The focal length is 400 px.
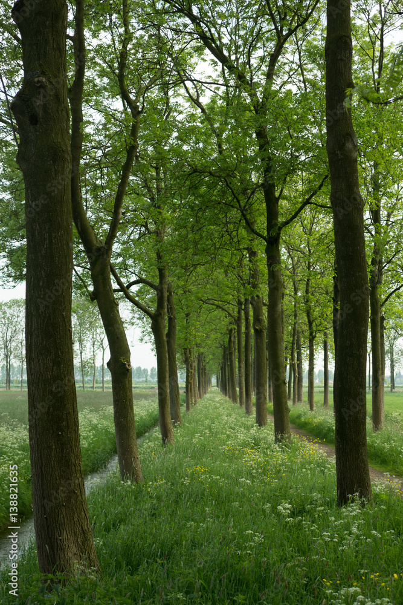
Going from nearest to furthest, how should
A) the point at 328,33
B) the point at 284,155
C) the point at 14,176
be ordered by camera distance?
the point at 328,33, the point at 284,155, the point at 14,176

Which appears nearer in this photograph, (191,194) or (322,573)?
(322,573)

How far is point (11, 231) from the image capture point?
1179 centimetres

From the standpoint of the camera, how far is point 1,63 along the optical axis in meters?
8.30

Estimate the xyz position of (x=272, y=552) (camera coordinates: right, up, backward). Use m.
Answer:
(0.76, -2.69, -4.30)

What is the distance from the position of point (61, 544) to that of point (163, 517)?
215 centimetres

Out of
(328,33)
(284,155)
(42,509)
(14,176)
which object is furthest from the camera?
(14,176)

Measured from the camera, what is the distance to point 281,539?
4719mm

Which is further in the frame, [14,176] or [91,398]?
[91,398]

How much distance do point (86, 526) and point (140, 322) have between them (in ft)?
65.4

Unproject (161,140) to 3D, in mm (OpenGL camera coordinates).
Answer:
(-1068, 4344, -10688)

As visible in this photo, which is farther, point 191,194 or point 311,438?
point 311,438

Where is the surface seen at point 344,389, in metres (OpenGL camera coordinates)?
(2.16, -1.31, -6.04)

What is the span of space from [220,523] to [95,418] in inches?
746

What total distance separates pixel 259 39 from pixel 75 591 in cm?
1271

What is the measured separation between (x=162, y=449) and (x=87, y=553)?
302 inches

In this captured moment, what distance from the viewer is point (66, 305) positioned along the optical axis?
414 cm

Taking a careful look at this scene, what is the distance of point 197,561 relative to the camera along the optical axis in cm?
401

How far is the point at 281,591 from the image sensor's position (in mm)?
3684

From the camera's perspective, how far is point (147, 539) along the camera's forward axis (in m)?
4.90

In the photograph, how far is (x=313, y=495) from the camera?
6141 mm

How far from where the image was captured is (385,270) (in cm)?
1688

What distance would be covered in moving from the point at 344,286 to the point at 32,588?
525cm
